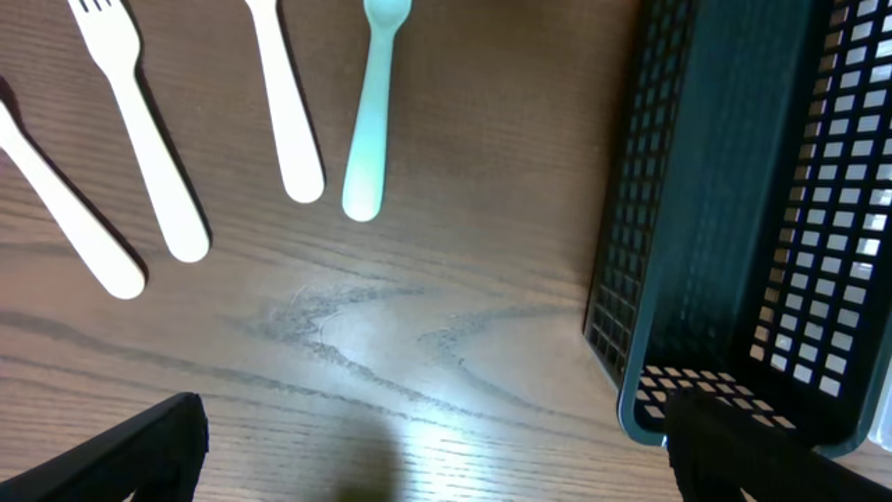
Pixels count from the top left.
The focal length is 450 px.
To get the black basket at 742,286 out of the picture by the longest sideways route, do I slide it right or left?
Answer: left
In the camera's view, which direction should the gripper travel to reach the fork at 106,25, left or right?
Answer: left
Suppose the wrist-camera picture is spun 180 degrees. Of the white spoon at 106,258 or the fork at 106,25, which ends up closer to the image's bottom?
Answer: the fork
